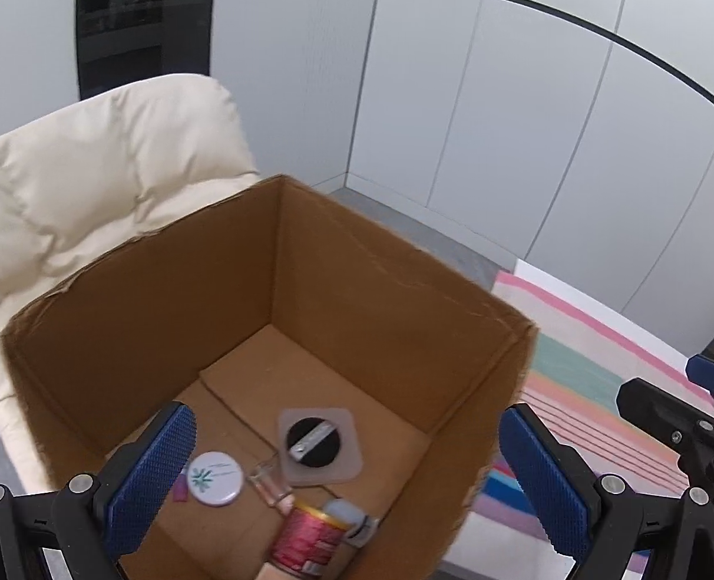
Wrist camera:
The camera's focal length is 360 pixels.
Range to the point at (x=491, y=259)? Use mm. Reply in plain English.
The point at (x=491, y=259) has a depth from the camera of 1446 mm.
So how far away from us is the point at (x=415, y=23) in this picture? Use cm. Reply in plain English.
The range from the camera to the point at (x=415, y=23) is 109.5 cm.
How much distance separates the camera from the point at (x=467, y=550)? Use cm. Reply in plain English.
The depth of the point at (x=467, y=550) is 26.7 cm.
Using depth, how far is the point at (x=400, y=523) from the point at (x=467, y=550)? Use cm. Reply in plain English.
From the point at (x=400, y=523) to the point at (x=467, y=550) it is 10.1 cm.
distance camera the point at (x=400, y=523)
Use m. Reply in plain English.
The point at (x=400, y=523) is at a depth of 0.240 m.
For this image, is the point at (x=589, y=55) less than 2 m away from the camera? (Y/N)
Y
